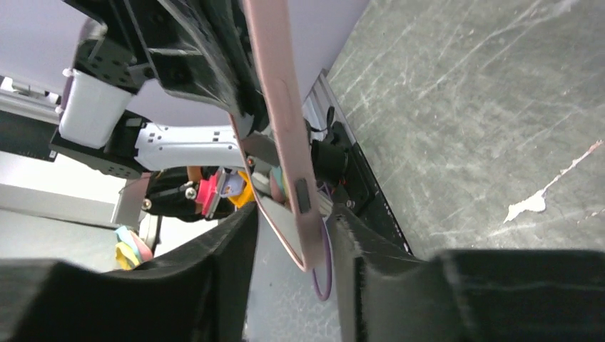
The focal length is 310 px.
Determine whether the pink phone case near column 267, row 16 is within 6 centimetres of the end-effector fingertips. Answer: no
